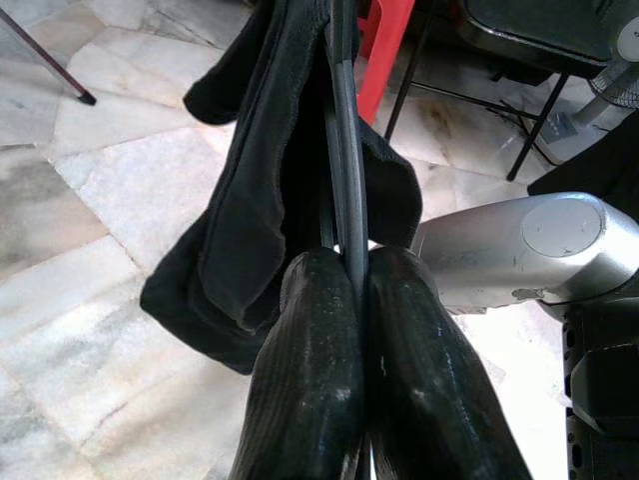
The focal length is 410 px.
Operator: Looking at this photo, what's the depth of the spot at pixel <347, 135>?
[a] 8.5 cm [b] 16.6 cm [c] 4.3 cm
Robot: a
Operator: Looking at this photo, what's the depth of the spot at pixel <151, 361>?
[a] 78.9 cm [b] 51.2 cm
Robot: a
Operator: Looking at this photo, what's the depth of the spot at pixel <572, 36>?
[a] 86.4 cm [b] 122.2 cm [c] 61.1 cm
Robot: a
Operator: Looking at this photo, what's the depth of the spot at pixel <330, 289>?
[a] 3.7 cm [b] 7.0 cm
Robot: b
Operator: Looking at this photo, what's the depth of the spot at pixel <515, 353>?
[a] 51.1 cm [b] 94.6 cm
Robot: b
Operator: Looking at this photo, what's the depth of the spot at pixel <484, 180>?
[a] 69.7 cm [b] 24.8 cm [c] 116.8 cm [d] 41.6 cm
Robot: c
